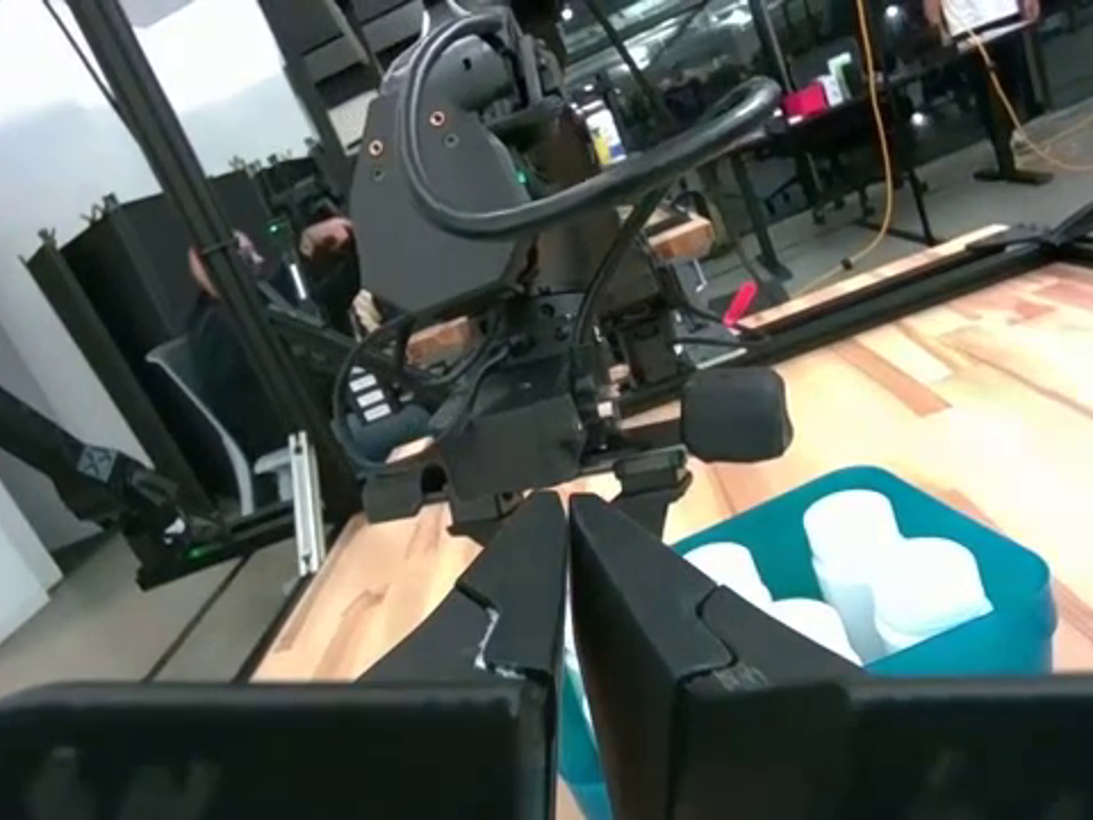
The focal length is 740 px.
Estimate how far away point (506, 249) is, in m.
0.234
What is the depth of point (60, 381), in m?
4.046
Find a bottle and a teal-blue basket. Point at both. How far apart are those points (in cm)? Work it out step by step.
Bottle: pixel (930, 595), depth ≈ 25.6 cm
Teal-blue basket: pixel (1000, 645), depth ≈ 25.0 cm
Offset in the image plane ≈ 2.6 cm
Depth offset = 25.6 - 25.0 = 0.6 cm
Total distance = √(offset in the image plane² + depth offset²) = √(2.6² + 0.6²) = 2.7 cm
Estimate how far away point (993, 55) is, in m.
3.689
